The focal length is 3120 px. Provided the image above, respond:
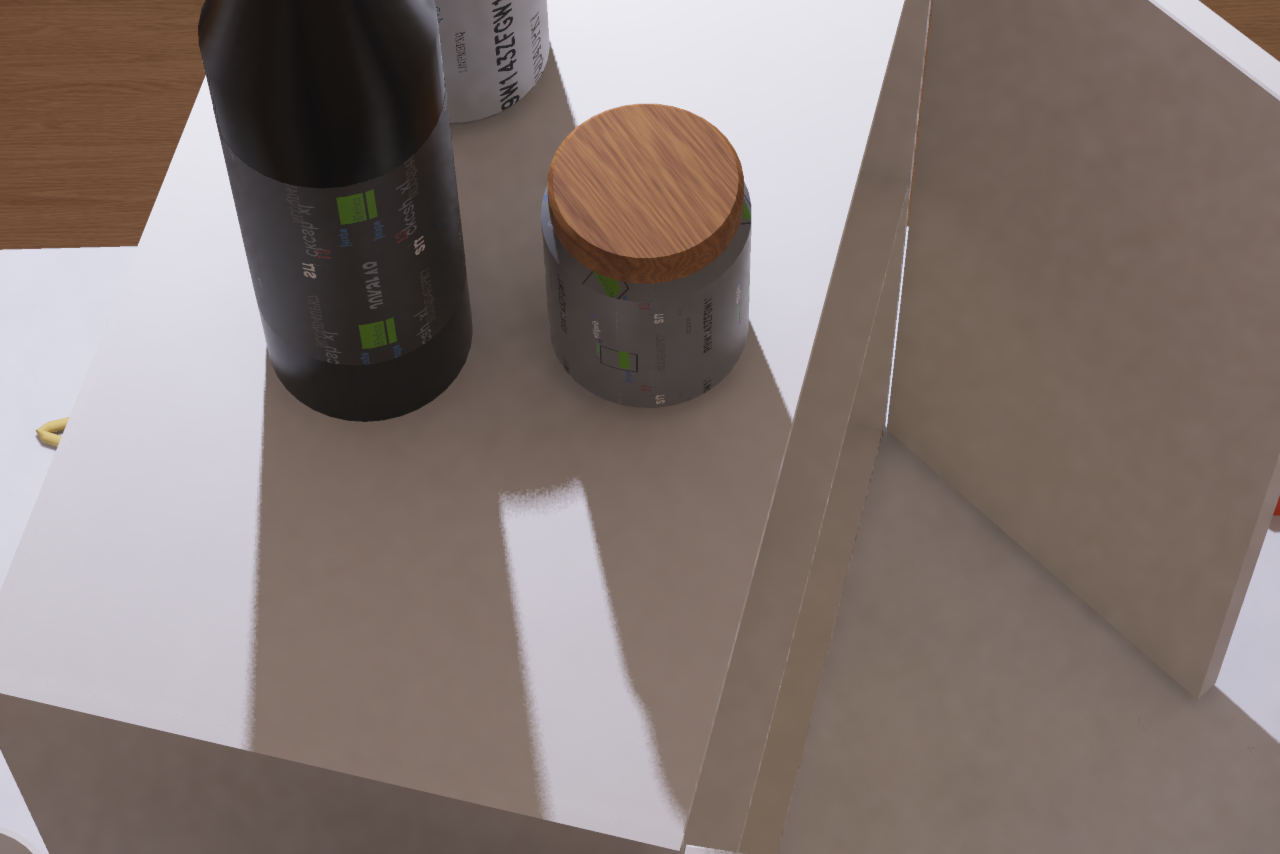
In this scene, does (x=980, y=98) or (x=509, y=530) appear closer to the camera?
(x=509, y=530)

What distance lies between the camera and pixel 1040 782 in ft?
5.162

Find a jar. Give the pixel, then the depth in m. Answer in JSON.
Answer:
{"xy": [647, 255], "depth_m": 1.051}

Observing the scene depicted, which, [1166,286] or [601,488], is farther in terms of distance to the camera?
[1166,286]

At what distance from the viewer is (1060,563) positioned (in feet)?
5.294

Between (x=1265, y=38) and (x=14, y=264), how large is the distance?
1.529m

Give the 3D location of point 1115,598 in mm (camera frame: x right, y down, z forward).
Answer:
(242, 87, 1590)

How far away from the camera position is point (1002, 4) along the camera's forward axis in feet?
4.296

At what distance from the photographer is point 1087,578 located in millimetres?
1600

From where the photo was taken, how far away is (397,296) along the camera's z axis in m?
1.067

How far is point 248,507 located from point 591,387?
13.0cm

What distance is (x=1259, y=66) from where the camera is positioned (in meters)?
1.206

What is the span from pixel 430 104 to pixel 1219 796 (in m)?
0.730

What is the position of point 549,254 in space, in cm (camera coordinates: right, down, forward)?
(-3.1, -6.0, 107.9)

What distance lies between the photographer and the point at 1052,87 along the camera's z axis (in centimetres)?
132.1

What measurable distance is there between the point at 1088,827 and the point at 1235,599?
0.146 m

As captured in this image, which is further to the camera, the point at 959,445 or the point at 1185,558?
the point at 959,445

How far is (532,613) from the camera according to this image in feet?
3.587
